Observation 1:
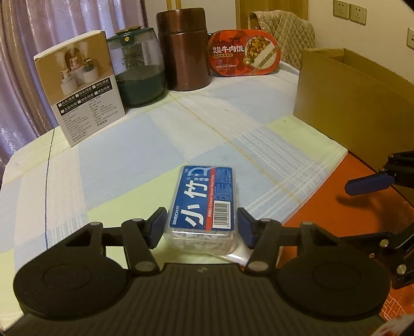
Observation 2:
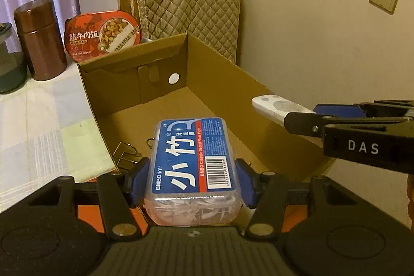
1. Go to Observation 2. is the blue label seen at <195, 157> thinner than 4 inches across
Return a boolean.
true
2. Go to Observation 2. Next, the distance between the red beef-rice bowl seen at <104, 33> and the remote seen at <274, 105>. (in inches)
Straight line: 19 inches.
